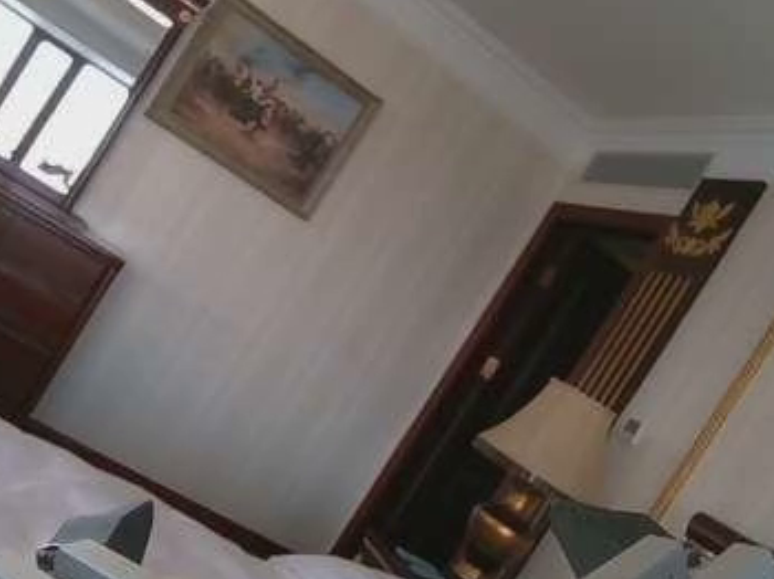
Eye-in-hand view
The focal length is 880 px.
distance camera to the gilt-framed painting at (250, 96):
11 feet
